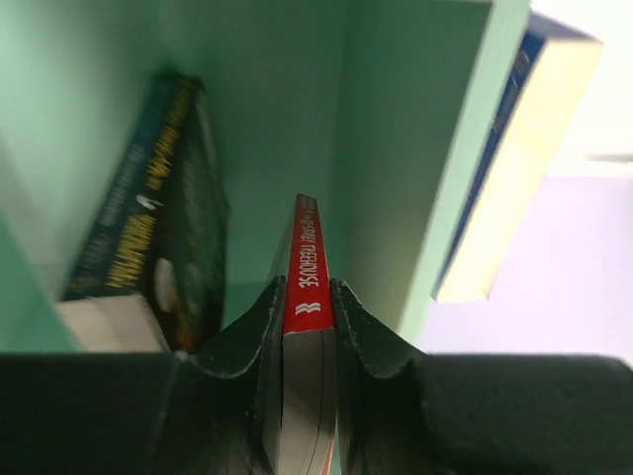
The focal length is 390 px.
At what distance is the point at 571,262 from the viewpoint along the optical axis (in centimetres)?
56.0

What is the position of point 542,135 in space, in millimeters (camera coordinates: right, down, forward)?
(95, -45, 162)

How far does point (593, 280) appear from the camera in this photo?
555mm

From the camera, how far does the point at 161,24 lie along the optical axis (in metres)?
0.279

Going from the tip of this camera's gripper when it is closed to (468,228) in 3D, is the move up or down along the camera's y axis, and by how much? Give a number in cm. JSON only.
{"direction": "up", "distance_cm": 2.6}

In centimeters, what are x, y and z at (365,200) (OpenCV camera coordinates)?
(3.2, -2.7, 25.9)

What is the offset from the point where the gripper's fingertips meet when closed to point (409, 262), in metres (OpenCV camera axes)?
(0.044, -0.009, 0.027)

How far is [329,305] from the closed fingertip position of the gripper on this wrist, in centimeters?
2.9

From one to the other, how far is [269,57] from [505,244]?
225 mm

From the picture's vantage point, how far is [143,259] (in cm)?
15.5

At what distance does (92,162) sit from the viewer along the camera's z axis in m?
0.172

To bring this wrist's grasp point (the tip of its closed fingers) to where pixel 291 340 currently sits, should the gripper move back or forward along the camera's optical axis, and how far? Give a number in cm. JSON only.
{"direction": "back", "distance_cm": 4.3}

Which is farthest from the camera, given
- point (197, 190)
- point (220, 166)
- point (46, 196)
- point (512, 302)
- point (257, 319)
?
point (512, 302)

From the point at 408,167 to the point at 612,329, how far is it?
0.534m

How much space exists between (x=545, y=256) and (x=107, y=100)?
57.9cm

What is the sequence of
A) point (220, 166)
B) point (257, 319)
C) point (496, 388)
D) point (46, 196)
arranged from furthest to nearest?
point (220, 166) > point (46, 196) > point (257, 319) > point (496, 388)

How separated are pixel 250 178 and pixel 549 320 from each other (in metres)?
0.449

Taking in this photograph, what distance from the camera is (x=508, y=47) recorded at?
0.116 metres

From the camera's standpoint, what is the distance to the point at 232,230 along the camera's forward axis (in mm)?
407

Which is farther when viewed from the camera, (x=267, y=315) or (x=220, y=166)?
(x=220, y=166)

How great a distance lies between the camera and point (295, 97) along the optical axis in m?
0.326

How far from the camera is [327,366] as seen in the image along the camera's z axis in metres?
0.107

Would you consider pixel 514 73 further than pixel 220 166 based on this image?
No

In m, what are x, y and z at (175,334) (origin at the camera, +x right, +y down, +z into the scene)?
(-0.066, 0.044, 0.179)

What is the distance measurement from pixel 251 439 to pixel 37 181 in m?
0.124

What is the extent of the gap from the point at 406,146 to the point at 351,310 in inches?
3.98

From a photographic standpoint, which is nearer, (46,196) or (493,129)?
(46,196)
